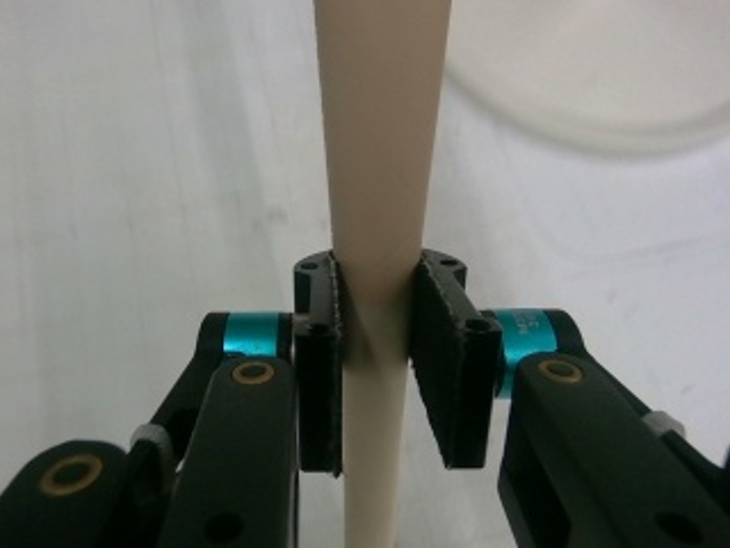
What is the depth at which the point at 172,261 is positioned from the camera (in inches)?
7.92

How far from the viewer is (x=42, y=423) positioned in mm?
177

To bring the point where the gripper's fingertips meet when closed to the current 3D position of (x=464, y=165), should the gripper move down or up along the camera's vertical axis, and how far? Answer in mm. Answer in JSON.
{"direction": "up", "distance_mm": 56}

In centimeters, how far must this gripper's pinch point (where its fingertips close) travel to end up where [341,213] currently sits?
3.5

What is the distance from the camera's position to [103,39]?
22.7cm

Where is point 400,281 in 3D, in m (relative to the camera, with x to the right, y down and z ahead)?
(0.006, 0.001, 0.092)

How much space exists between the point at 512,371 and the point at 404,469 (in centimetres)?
12.7

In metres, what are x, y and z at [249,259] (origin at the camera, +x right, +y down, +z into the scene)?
(-0.049, -0.006, 0.206)

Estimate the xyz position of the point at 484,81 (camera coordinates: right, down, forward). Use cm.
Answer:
(5.4, -8.9, 23.2)

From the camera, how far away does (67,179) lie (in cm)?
20.5

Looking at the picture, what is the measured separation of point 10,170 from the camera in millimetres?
204

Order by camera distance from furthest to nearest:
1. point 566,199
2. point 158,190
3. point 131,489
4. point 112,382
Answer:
point 566,199, point 158,190, point 112,382, point 131,489

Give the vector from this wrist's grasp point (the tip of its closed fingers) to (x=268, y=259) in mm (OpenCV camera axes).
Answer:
(-40, -13, 94)

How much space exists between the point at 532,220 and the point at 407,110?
17.3 centimetres

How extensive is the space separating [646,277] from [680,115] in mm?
79

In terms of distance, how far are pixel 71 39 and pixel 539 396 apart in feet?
0.858

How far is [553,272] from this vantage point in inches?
8.72

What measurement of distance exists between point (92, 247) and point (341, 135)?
0.550 ft

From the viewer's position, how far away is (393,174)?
0.075 m

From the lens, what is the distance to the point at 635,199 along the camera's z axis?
237 mm

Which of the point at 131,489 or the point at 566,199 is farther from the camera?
the point at 566,199

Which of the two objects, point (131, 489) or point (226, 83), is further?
point (226, 83)

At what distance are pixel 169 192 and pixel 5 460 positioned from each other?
0.121 m

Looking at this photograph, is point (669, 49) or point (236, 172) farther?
point (669, 49)

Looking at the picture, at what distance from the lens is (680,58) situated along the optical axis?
0.249 meters

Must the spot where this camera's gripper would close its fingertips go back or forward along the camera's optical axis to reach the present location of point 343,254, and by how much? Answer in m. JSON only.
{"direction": "back", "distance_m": 0.025}

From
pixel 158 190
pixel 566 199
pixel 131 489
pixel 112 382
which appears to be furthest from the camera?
pixel 566 199
